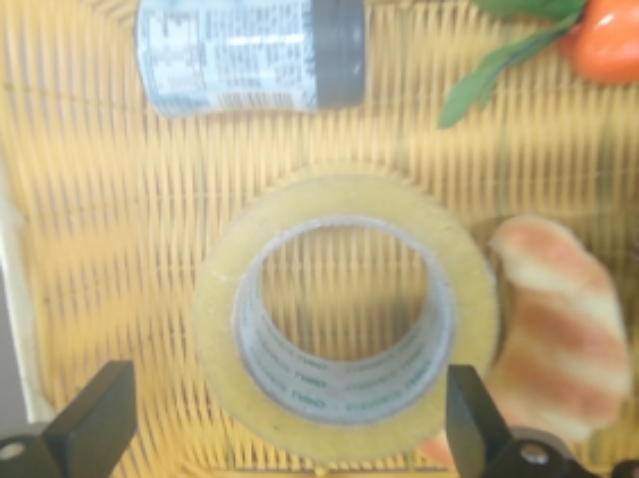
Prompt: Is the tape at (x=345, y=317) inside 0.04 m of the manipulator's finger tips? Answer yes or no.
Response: no

